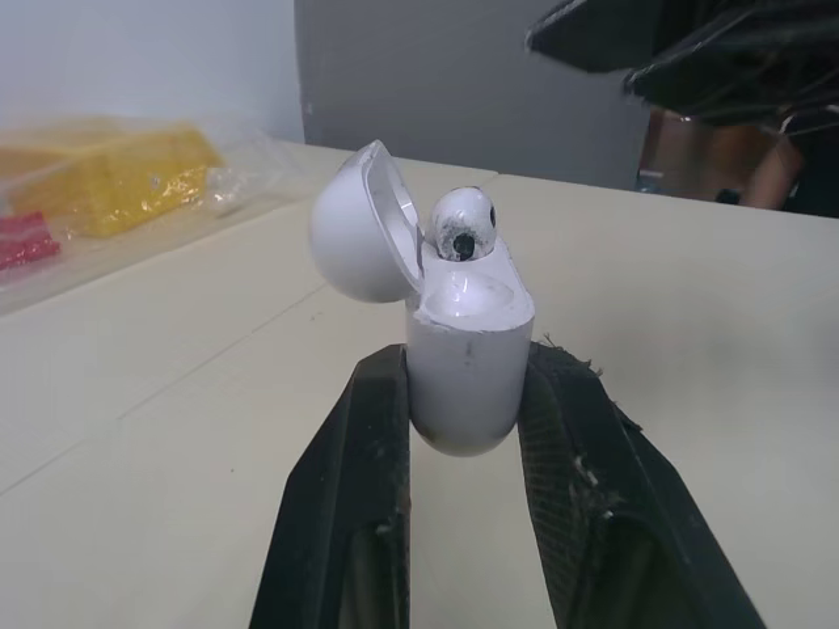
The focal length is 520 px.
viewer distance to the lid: 75 millimetres.
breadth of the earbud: 10 millimetres.
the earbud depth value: 82 millimetres.
